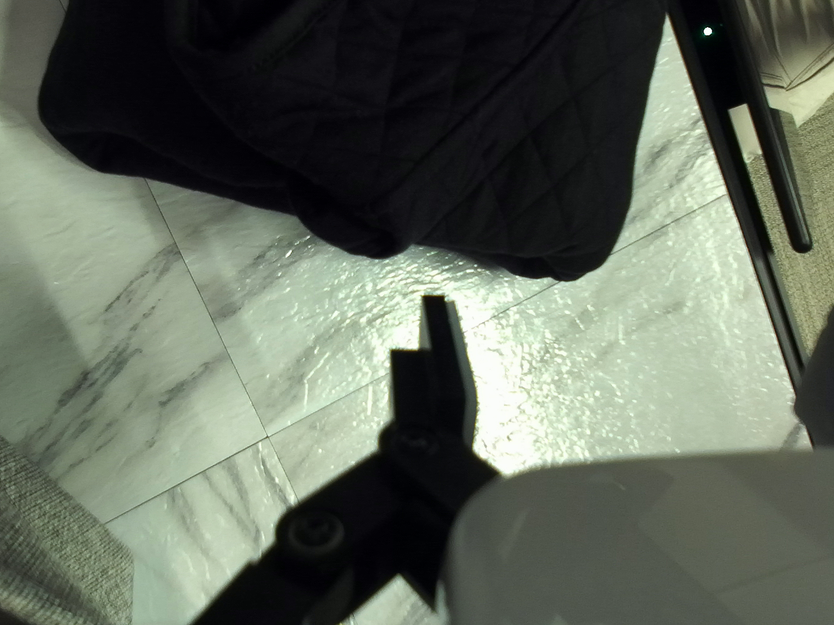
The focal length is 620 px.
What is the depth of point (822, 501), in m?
0.071
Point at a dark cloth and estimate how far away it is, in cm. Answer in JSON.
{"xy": [424, 122], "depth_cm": 20.5}
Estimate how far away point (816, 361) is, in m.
0.143
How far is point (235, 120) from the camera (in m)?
0.178
